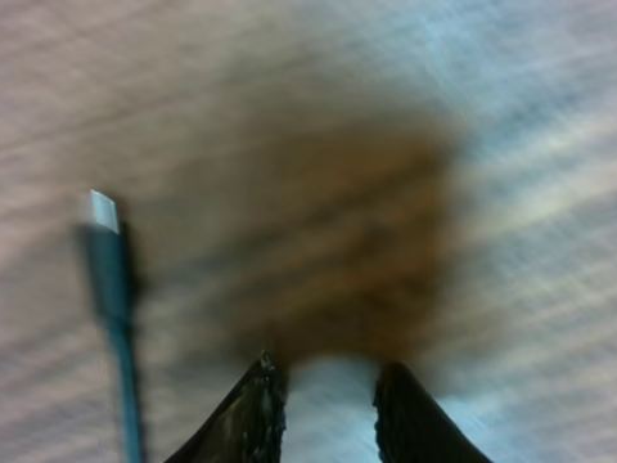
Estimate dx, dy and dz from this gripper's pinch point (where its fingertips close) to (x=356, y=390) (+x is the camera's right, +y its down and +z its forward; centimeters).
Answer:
(0.5, 0.3, 0.4)

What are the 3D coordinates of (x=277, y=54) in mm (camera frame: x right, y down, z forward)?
(-6, -37, 87)

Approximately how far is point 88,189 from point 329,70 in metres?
0.06

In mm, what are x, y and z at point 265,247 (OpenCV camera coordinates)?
(-9, 4, 95)

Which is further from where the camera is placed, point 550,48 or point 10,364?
point 10,364

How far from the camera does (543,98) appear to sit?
80mm

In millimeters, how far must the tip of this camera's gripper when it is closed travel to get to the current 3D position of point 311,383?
9

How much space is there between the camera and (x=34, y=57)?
0.10 metres

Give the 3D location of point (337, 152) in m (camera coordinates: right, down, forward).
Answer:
(0.006, -0.017, 0.089)

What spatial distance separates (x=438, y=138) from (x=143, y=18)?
6.7 centimetres

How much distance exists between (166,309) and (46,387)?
41 millimetres

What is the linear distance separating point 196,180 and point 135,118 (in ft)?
0.06

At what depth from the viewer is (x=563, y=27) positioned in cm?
7.7

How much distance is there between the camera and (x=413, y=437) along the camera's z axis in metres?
0.07

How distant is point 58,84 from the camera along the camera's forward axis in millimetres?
95

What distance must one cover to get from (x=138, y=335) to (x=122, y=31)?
2.73 inches

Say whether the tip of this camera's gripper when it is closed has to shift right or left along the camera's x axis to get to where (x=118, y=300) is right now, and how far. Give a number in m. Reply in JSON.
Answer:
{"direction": "left", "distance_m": 0.052}

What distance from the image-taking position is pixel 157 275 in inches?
3.97

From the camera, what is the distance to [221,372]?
0.10 meters

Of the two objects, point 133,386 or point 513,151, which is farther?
point 133,386

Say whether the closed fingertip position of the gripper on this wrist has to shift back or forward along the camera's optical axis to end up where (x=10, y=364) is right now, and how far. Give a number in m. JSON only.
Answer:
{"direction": "forward", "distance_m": 0.018}

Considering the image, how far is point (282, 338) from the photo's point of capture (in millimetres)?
99

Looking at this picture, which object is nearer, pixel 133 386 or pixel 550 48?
pixel 550 48

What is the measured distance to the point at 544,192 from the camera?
8.3 centimetres
